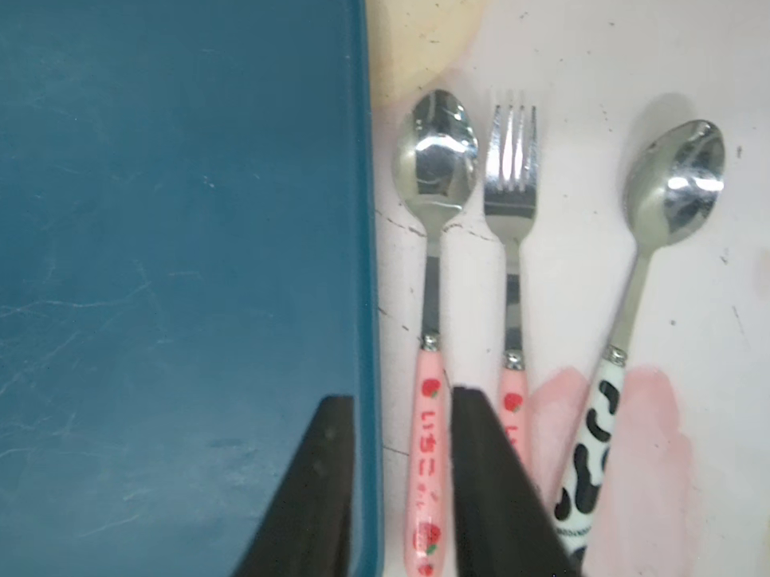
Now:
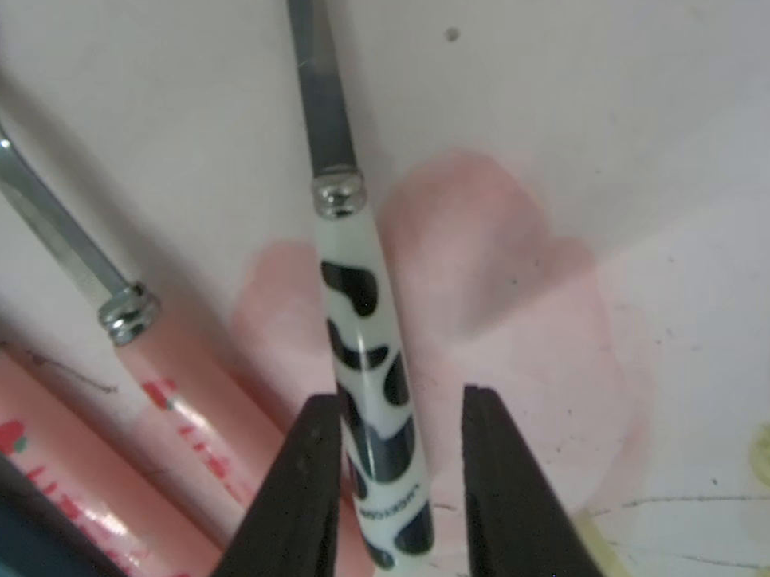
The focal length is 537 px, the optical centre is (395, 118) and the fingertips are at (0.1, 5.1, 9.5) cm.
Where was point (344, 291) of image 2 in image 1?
[607, 396]
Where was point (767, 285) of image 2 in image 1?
[760, 515]
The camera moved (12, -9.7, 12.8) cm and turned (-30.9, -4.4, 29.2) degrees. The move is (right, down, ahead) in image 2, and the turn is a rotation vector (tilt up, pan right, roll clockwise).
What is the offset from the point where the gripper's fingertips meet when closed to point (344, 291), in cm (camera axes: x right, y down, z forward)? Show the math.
In image 1: (607, 396)
Lens distortion: small
Corrected for the turn = (607, 396) rotated by (30.9, 4.4, -29.2) degrees = (675, -41)
Disparity in y = -41 - 291 = -332 px
Pixels from centre = -41 - 118 = -159 px
Depth = (focal length * move down - pixels from centre * move ahead) / disparity = (537 * (-9.7) - (-159) * 12.8) / (-332) = (-5208.9 - (-2035.2)) / (-332) = -3173.7 / (-332) = 9.6 cm
Right of the camera ≈ -0.9 cm
Down from the camera ≈ 2.9 cm
From the fingertips = (right, down, depth) - fingertips = (-0.9, 2.9, 9.6) - (0.1, 5.1, 9.5) = (-1.0, -2.2, 0.1) cm
Between the fingers? no
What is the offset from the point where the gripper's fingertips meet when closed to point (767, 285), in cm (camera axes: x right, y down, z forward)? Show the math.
In image 1: (760, 515)
Lens distortion: small, but non-square pixels can throw off triangulation
Depth ≈ 10.2 cm
Right of the camera ≈ 7.1 cm
Down from the camera ≈ 3.0 cm
From the fingertips = (right, down, depth) - fingertips = (7.1, 3.0, 10.2) - (0.1, 5.1, 9.5) = (7.0, -2.1, 0.7) cm
Between the fingers? no
